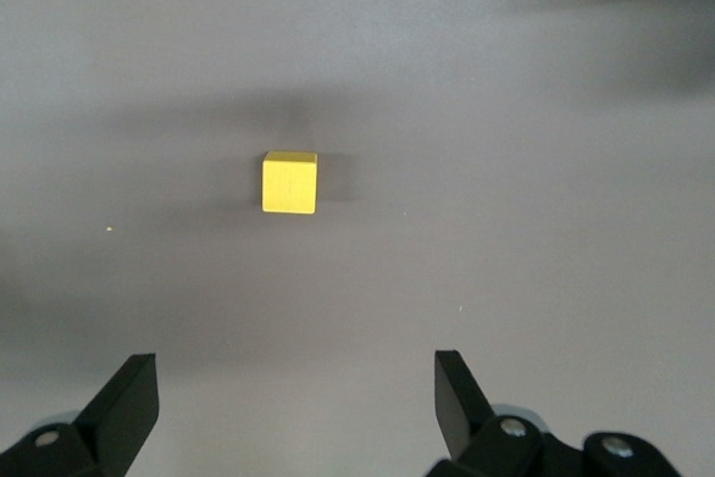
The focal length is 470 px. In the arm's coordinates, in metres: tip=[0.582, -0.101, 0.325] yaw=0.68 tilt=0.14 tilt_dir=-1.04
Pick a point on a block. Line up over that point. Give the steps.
Block: pixel (289, 182)
Going straight down, the gripper lands at: (319, 167)
Offset right in the image ≈ -0.027 m
Offset up in the image ≈ -0.004 m
Image right, in the arm's axes = (cos(yaw), sin(yaw)) = (cos(0.68), sin(0.68)) = (0.778, 0.629)
Image up, in the arm's axes = (-sin(yaw), cos(yaw)) = (-0.629, 0.778)
Move = offset right × image right + offset up × image up = -0.027 × (0.778, 0.629) + (-0.004) × (-0.629, 0.778) = (-0.018, -0.020) m
New position = tip + move = (0.582, -0.101) + (-0.018, -0.020) = (0.564, -0.121) m
Length of the move = √((-0.018)² + (-0.020)²) = 0.027 m
Lined up before the move (within 0.02 m)? 0.027 ≥ 0.02, so no
